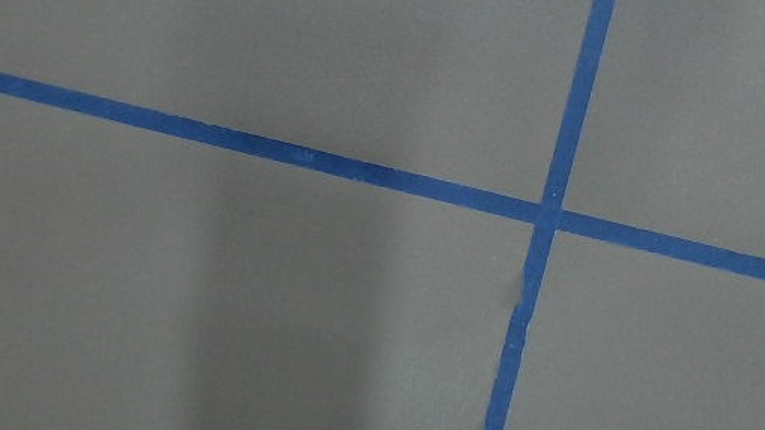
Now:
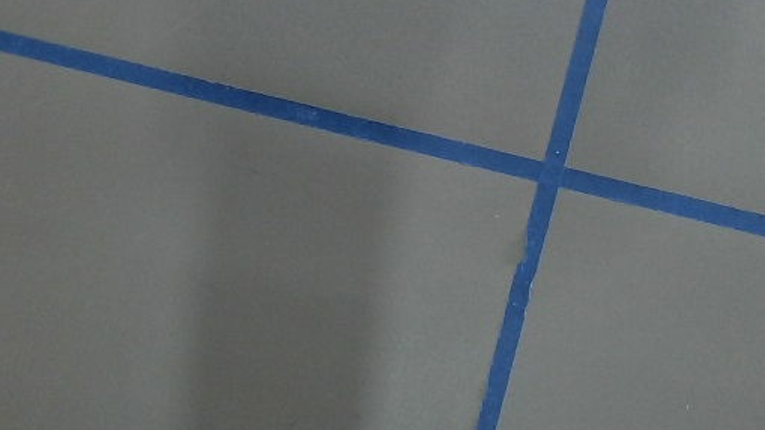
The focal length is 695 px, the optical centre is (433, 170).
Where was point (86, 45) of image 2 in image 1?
[84, 87]
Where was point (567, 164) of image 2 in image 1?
[564, 207]
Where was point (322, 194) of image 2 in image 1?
[319, 236]
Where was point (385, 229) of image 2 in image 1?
[382, 270]
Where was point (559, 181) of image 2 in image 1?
[556, 223]
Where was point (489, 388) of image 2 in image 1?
[486, 429]
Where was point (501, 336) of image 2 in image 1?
[498, 377]
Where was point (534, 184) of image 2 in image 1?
[531, 226]
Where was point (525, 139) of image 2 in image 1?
[521, 181]
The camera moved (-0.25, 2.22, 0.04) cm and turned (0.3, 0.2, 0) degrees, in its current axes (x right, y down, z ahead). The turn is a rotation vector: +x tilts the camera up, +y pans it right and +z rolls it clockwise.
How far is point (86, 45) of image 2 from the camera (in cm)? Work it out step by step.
Match in image 1: (84, 87)
Lens distortion: small
With the camera's turn undone = (84, 87) rotated by (-0.3, -0.2, 0) degrees = (81, 91)
Parallax in y = 91 - 45 = 46 px
Pixels from centre = 91 - 170 = -79 px
Depth = (focal length * move down - pixels from centre * move ahead) / parallax = (695 * 2.22 - (-79) * 0.04) / 46 = (1542.9 - (-3.16)) / 46 = 1546.06 / 46 = 33.6 cm
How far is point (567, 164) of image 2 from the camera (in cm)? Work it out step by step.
Match in image 1: (564, 207)
Lens distortion: small
With the camera's turn undone = (564, 207) rotated by (-0.3, -0.2, 0) degrees = (562, 211)
Parallax in y = 211 - 164 = 47 px
Pixels from centre = 211 - 170 = 41 px
Depth = (focal length * move down - pixels from centre * move ahead) / parallax = (695 * 2.22 - 41 * 0.04) / 47 = (1542.9 - 1.64) / 47 = 1541.26 / 47 = 32.8 cm
